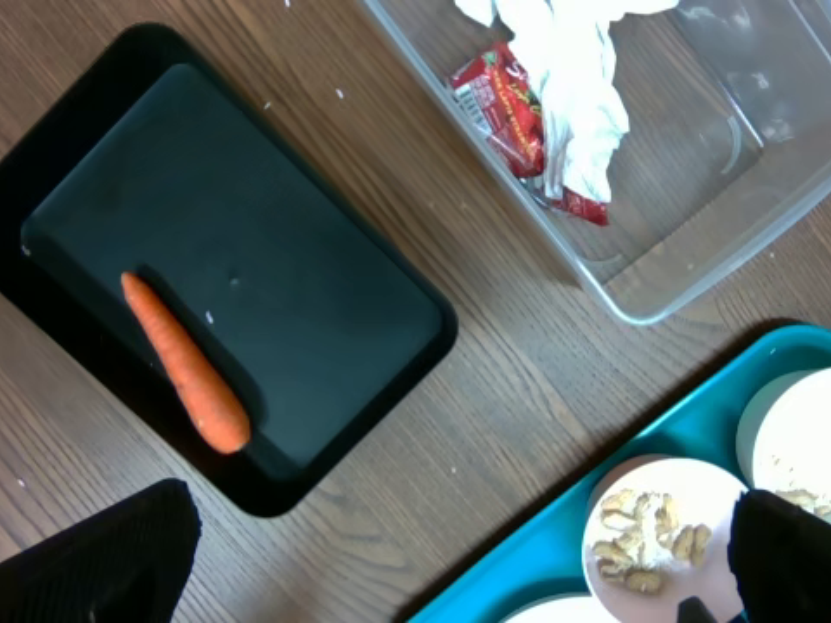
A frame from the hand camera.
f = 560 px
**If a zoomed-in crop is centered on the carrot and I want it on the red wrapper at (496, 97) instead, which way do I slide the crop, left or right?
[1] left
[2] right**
[2]

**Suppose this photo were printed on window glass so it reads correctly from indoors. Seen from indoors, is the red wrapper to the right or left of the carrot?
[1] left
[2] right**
[2]

